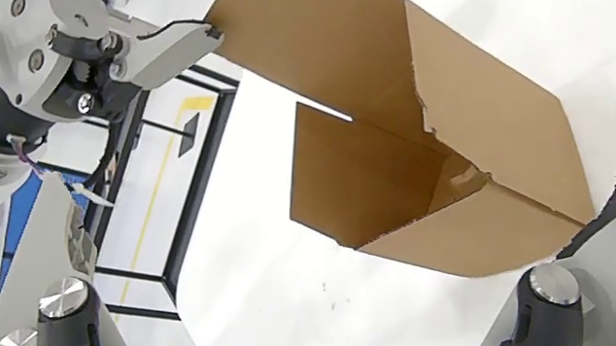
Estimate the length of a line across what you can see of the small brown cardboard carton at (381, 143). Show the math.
Actual size: about 12.2 cm
Edges: (325, 233), (453, 31)
Size in pixels = sqrt((453 - 325)^2 + (233 - 31)^2) = 239 px
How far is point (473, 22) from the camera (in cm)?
32.4
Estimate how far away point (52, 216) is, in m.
0.106
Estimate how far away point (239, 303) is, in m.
0.504
